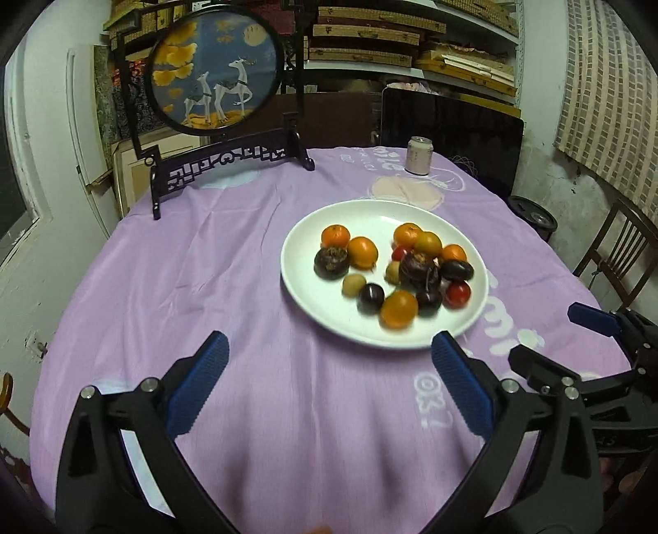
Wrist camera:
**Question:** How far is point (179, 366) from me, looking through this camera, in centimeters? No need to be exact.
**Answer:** The depth is 8 centimeters.

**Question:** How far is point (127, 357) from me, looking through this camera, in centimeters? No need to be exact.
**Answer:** The depth is 20 centimeters.

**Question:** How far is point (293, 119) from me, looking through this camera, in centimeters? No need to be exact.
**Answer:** The depth is 55 centimeters.

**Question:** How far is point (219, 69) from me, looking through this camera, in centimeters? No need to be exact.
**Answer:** The depth is 37 centimeters.

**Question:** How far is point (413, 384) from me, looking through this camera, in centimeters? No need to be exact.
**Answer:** The depth is 21 centimeters.

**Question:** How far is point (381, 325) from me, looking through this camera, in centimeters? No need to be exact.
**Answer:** The depth is 25 centimeters.

